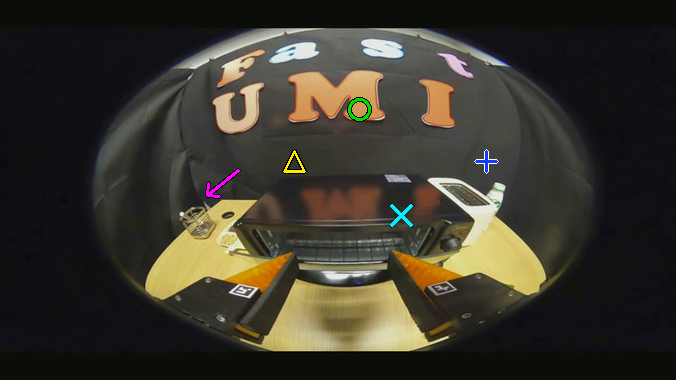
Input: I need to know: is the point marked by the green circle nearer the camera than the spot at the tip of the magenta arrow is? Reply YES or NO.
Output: YES.
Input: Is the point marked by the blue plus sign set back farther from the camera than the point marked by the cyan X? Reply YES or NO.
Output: YES.
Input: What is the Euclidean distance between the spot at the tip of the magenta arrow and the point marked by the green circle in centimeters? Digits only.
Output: 101.4
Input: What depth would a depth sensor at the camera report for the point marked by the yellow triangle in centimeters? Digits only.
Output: 69.4
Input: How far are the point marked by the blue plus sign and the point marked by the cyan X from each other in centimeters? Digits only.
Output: 78.6
